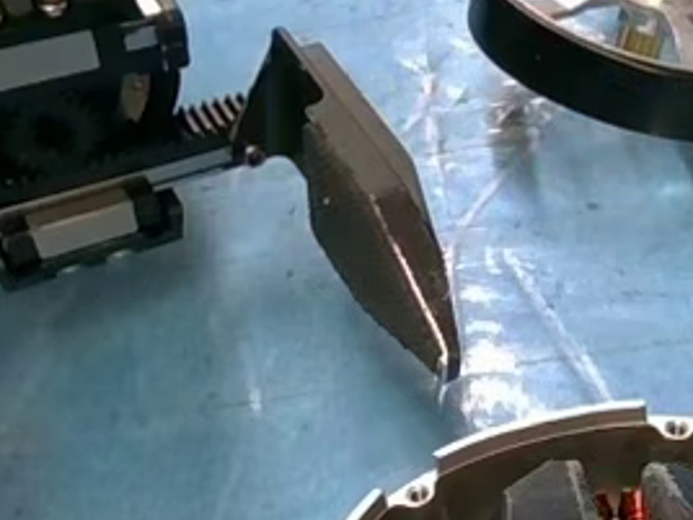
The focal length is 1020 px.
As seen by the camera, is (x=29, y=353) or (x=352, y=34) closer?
(x=29, y=353)

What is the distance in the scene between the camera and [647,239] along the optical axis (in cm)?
21.3

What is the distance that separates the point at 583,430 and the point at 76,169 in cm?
11.3

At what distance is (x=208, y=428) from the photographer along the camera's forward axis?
191 millimetres

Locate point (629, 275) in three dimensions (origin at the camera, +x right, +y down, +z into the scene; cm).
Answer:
(5.8, 0.3, 20.5)

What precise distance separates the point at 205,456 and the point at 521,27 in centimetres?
11.3

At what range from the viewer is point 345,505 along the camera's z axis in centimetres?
16.9

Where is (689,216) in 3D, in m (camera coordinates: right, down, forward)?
(0.074, -0.010, 0.218)

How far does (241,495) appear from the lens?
0.577 feet

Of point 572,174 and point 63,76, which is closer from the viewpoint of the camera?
point 63,76

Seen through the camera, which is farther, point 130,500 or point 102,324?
point 102,324

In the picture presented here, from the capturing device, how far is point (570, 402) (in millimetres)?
180

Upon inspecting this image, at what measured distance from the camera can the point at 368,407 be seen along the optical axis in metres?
0.187

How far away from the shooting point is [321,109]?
181 mm

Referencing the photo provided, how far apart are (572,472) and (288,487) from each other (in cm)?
8.9

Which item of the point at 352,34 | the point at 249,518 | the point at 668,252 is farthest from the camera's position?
the point at 352,34

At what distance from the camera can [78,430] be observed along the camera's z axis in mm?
196

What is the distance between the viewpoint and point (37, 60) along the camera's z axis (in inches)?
6.91

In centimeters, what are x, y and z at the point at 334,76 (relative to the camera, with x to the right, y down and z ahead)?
(-0.2, -3.2, 18.9)

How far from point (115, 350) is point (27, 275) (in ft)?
0.077

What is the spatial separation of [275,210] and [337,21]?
9.6 centimetres

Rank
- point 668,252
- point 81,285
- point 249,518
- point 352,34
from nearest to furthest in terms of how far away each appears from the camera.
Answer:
point 249,518, point 668,252, point 81,285, point 352,34

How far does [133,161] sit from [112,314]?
1.53 inches
